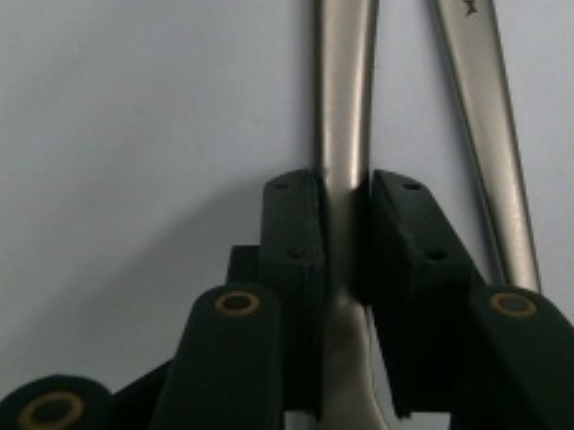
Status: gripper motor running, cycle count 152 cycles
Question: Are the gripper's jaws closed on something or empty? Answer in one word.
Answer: Closed

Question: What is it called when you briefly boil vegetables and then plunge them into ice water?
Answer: Blanching

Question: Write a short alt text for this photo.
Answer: A dark robotic gripper holds a shiny metal utensil over a pale surface, with another metal piece to the right.

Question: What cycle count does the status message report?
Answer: The status message reports a count of 152 cycles.

Question: Let me know whether the clamped handle at [347, 69] is farther from the camera than 20 cm. Reply YES or NO.
Answer: NO

Question: For the point at [560, 173] and the point at [289, 190], how much farther from the camera is the first (centimetres)? Reply in plain English.
Answer: In this image, the point at [560, 173] is behind the point at [289, 190] by roughly 2.4 cm.

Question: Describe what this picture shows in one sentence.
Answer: Black gripper fingers with brass-coloured rings at their joints are closed around a long silver metal object, and a second silver object lies beside it on a plain light surface.

Question: Using depth, how far is the point at [327, 107] from the point at [464, 3] (centimetres)? Reply in plain English.
Answer: Taking depth into account, the point at [327, 107] and the point at [464, 3] are 3.9 cm apart.

Question: Give me the direct distance from the clamped handle at [347, 69] to the point at [198, 279]. Use centimetres. Reply in plain English.
Answer: The distance separating the clamped handle at [347, 69] and the point at [198, 279] is roughly 5.2 cm.

